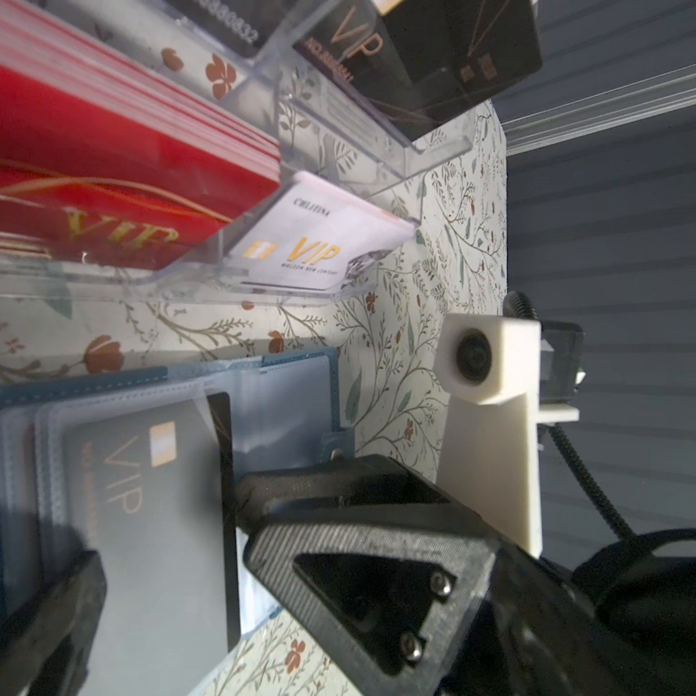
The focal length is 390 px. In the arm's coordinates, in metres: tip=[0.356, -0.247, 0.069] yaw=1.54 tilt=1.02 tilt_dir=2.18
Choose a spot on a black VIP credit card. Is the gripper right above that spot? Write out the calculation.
Black VIP credit card: at (153, 512)
Where the gripper would land: (173, 530)
Error right in the picture ~ -0.007 m
Error up in the picture ~ 0.007 m
Picture right, in the arm's axes = (cos(yaw), sin(yaw)) = (cos(1.54), sin(1.54)) = (0.031, 1.000)
Picture up, in the arm's axes = (-sin(yaw), cos(yaw)) = (-1.000, 0.031)
Move = error right * picture right + error up * picture up = -0.007 * (0.031, 1.000) + 0.007 * (-1.000, 0.031) = (-0.007, -0.007) m
Target = tip + move = (0.356, -0.247) + (-0.007, -0.007) = (0.349, -0.254) m
Distance to move = sqrt((-0.007)**2 + (-0.007)**2) = 0.010 m
Lined up (within 0.02 m)? 0.010 < 0.02, so yes
